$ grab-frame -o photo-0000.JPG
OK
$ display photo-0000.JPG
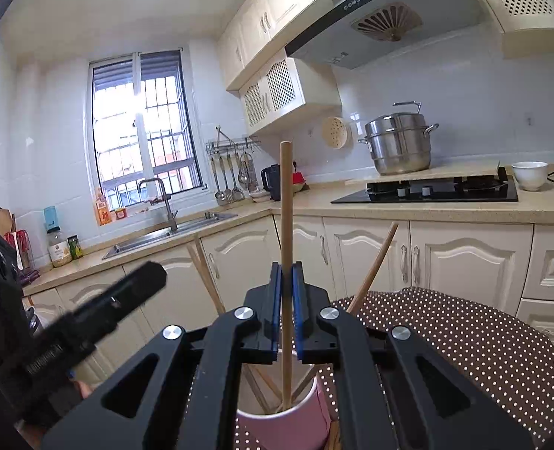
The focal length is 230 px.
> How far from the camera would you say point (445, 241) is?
In camera coordinates, point (445, 241) has a depth of 53.5 centimeters.
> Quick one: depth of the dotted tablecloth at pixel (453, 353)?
The range from the camera to the dotted tablecloth at pixel (453, 353) is 20.1 centimeters.
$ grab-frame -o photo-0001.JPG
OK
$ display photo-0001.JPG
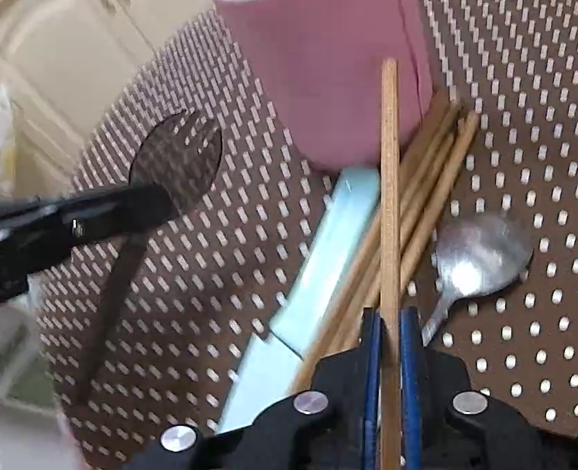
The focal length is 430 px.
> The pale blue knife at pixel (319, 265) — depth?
From where the picture was taken, the pale blue knife at pixel (319, 265) is about 19.1 centimeters away.
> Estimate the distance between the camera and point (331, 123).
Point (331, 123) lies at roughly 18.2 centimeters from the camera.
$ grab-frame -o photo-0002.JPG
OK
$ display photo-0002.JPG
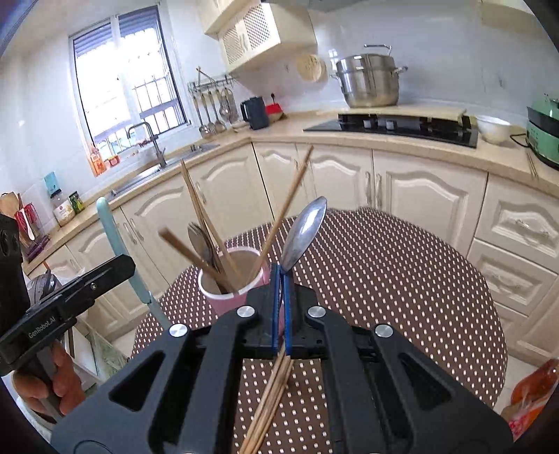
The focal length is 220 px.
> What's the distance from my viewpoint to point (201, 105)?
The range from the camera to point (201, 105) is 149.5 centimeters.
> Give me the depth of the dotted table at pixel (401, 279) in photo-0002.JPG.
Looking through the camera, the dotted table at pixel (401, 279) in photo-0002.JPG is about 27.6 centimeters away.
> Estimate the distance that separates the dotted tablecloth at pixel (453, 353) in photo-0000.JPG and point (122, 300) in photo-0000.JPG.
The distance separating the dotted tablecloth at pixel (453, 353) in photo-0000.JPG and point (122, 300) in photo-0000.JPG is roughly 35.5 centimeters.
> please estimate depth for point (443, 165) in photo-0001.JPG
The range from the camera to point (443, 165) in photo-0001.JPG is 18.6 centimeters.
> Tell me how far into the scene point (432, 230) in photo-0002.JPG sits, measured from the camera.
The camera's distance to point (432, 230) in photo-0002.JPG comes out to 59.6 centimeters.
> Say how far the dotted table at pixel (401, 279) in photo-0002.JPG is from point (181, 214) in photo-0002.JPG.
The distance separating the dotted table at pixel (401, 279) in photo-0002.JPG and point (181, 214) in photo-0002.JPG is roughly 113.3 centimeters.
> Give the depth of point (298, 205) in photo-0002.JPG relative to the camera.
Looking through the camera, point (298, 205) in photo-0002.JPG is about 122.0 centimeters away.
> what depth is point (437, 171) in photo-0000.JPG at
Seen from the camera, point (437, 171) in photo-0000.JPG lies at a depth of 65.7 centimeters.
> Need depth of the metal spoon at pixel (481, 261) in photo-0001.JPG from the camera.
The distance between the lens and the metal spoon at pixel (481, 261) in photo-0001.JPG is 16.0 centimeters.
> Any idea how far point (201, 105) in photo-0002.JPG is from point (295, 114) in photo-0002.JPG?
Measured in 3D, the distance from point (201, 105) in photo-0002.JPG to point (295, 114) in photo-0002.JPG is 77.4 centimeters.
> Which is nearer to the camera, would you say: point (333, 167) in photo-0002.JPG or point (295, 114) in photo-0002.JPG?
Between point (333, 167) in photo-0002.JPG and point (295, 114) in photo-0002.JPG, the one closer to the camera is point (333, 167) in photo-0002.JPG.
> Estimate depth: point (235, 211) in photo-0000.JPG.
Point (235, 211) in photo-0000.JPG lies at roughly 147.7 centimeters from the camera.
